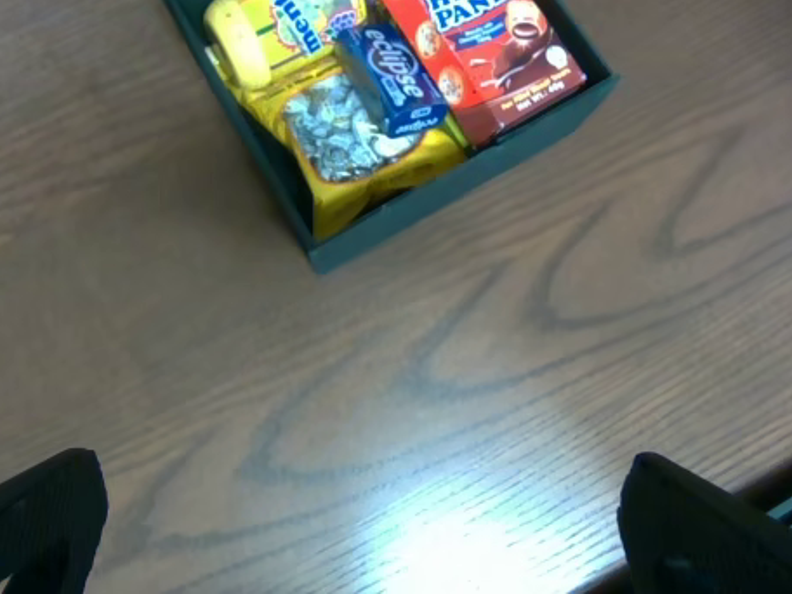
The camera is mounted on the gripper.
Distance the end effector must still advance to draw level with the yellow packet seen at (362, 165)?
269 mm.
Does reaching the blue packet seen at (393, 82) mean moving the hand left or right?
Right.
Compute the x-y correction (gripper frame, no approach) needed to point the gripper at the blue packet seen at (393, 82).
Right: 21 mm, then up: 32 mm.
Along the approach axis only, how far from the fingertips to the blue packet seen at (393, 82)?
279 mm.
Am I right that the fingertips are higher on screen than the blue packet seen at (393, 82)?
No.
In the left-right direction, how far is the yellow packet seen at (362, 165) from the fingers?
Right: 3 mm.
